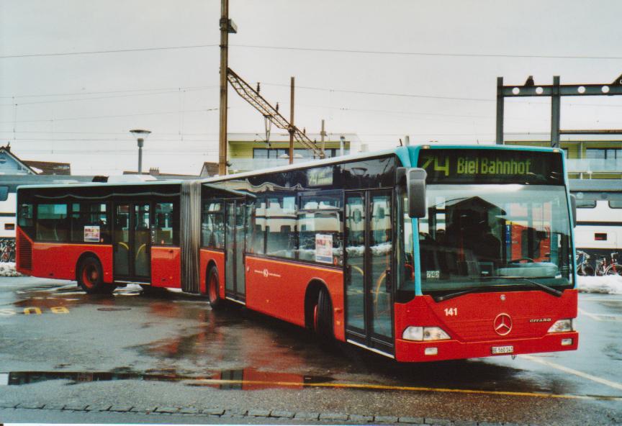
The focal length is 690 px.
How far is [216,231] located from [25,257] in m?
8.08

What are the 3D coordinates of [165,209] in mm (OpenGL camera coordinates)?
(-3620, 99, -17266)

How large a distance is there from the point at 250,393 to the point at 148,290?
12.9 metres

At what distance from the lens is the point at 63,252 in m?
19.2

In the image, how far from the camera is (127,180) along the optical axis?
19.0 m

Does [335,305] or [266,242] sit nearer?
[335,305]

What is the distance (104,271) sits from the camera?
60.4ft

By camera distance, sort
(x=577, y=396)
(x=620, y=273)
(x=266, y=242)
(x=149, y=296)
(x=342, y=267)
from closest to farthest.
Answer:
(x=577, y=396) < (x=342, y=267) < (x=266, y=242) < (x=149, y=296) < (x=620, y=273)

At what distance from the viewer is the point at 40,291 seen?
61.7ft

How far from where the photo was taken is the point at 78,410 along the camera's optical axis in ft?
22.7

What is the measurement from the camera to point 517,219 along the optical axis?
815 cm

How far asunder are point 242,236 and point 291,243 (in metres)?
2.46

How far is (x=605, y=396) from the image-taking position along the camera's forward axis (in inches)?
296

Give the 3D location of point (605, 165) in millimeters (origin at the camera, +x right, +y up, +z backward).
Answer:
(20164, 3233, -47438)

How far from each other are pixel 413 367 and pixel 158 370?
3.35 m

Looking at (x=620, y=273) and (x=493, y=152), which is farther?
(x=620, y=273)

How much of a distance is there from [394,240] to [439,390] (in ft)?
5.83

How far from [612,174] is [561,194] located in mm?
44594

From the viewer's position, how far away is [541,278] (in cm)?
821

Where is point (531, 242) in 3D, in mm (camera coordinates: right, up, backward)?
(2599, -343, -8148)

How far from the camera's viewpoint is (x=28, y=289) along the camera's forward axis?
63.4 ft

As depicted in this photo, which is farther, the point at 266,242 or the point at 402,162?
the point at 266,242

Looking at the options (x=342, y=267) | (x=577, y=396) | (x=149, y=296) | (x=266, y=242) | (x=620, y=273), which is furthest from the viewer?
(x=620, y=273)
